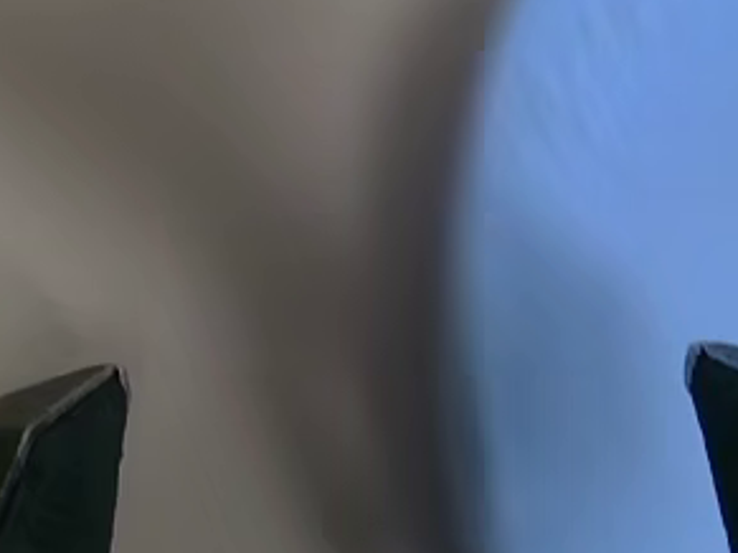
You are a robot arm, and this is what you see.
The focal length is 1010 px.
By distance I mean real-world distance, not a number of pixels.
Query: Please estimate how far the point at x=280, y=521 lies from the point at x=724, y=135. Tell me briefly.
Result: 3.9 inches or so.
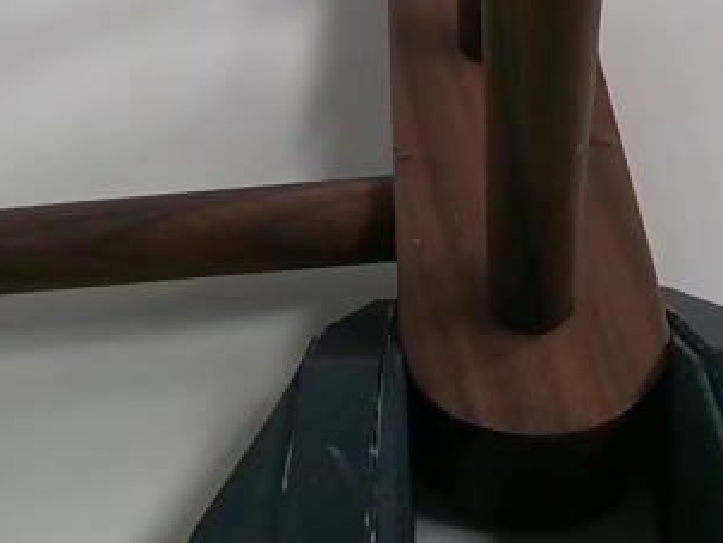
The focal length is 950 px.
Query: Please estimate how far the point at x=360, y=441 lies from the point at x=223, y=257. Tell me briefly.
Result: 1.4 inches or so.
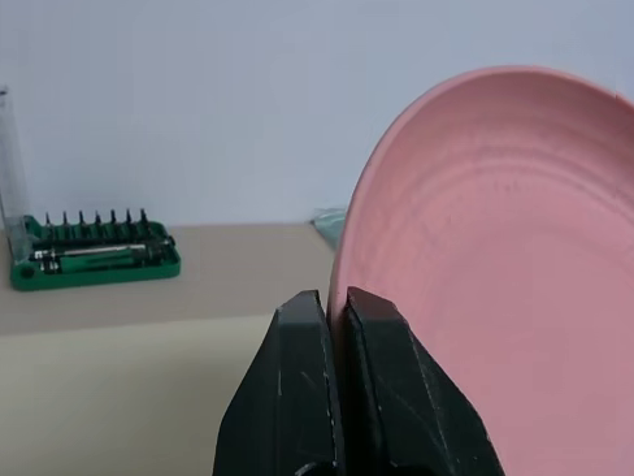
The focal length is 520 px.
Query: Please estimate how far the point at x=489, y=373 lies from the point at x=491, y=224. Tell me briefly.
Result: 1.9 inches or so.
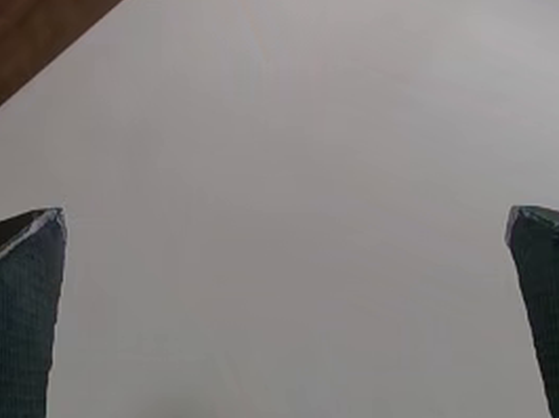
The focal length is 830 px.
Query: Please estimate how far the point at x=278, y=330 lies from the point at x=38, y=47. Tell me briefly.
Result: 3.8 inches or so.
